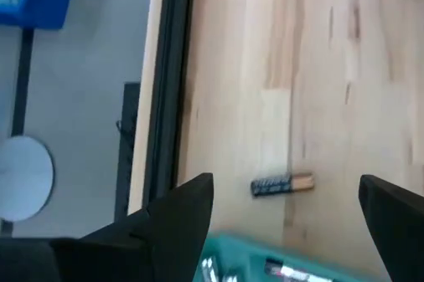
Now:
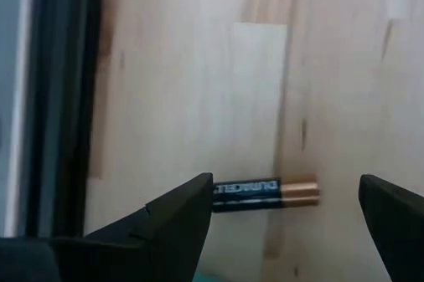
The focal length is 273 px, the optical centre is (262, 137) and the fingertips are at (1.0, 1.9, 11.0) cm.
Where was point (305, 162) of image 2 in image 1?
[306, 164]
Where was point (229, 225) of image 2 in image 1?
[262, 206]
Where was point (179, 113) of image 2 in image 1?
[230, 142]
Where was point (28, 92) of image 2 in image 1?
[150, 126]
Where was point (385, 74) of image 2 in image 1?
[348, 112]
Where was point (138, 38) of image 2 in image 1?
[206, 101]
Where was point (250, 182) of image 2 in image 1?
[273, 178]
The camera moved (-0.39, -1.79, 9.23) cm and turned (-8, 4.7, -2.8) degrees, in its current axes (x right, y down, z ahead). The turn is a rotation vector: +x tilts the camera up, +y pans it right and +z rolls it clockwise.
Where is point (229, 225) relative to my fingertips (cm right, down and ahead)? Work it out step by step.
Match in image 1: (262, 206)
Lens distortion: small
Corrected for the turn = (262, 206) rotated by (8, -4.7, 2.8) degrees = (237, 166)
Shift in y = 166 − 225 = -59 px
Pixels from centre = 166 − 137 = 29 px
Depth = (focal length × move down − pixels from centre × move ahead) / shift = (273 × (-1.79) − 29 × 9.23) / (-59) = (-488.67 − 267.67) / (-59) = -756.34 / (-59) = 12.8 cm
Right of the camera = (x − centre x) × depth / focal length = (229 − 262) × 12.8 / 273 = -1.5 cm
Down from the camera = (y − centre y) × depth / focal length = (225 − 137) × 12.8 / 273 = 4.1 cm
From the fingertips = (right, down, depth) − fingertips = (-1.5, 4.1, 12.8) − (1.0, 1.9, 11.0) = (-2.5, 2.2, 1.8) cm
Would the fingertips close on that exact spot? no
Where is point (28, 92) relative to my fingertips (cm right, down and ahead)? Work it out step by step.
Match in image 1: (150, 126)
Lens distortion: small
Corrected for the turn = (150, 126) rotated by (8, -4.7, 2.8) degrees = (122, 80)
Shift in x = 122 − 28 = 94 px
Pixels from centre = 122 − 262 = -140 px
Depth = (focal length × move right − pixels from centre × move ahead) / shift = (273 × (-0.39) − (-140) × 9.23) / 94 = (-106.47 − (-1292.2)) / 94 = 1185.73 / 94 = 12.6 cm
Right of the camera ≈ -11.0 cm
Down from the camera ≈ -2.1 cm
From the fingertips = (right, down, depth) − fingertips = (-11.0, -2.1, 12.6) − (1.0, 1.9, 11.0) = (-12.0, -4.0, 1.6) cm
Would the fingertips close on that exact spot? no
